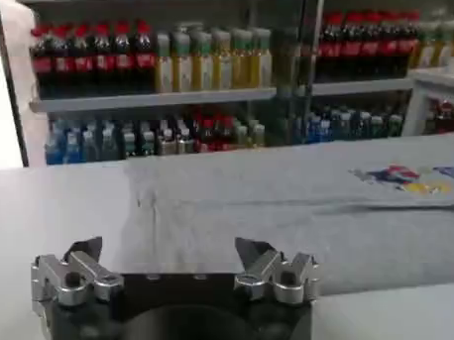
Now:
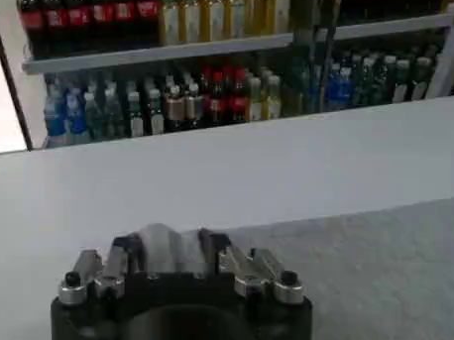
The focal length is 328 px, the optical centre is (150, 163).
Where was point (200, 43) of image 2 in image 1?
[192, 92]
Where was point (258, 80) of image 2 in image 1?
[245, 128]
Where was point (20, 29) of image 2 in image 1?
[30, 72]
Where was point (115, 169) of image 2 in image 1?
[98, 183]
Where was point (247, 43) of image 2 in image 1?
[234, 94]
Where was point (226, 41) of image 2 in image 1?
[215, 91]
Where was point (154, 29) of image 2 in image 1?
[150, 78]
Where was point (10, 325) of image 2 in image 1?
[3, 282]
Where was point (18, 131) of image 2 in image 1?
[19, 162]
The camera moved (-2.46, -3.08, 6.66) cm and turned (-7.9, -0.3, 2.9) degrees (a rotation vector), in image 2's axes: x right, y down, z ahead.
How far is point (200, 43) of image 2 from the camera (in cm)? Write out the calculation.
Match in image 1: (192, 92)
Lens distortion: small
Without the rotation = (192, 92) rotated by (7.9, 0.3, -2.9) degrees = (191, 41)
Disparity in x = 191 - 200 = -9 px, too small to triangulate
Depth by eye ≈ 102.9 cm
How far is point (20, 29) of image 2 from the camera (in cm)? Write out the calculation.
Match in image 1: (30, 72)
Lens distortion: small
Without the rotation = (30, 72) rotated by (7.9, 0.3, -2.9) degrees = (20, 28)
Disparity in y = 28 - 29 = -1 px, too small to triangulate
Depth by eye ≈ 105.0 cm
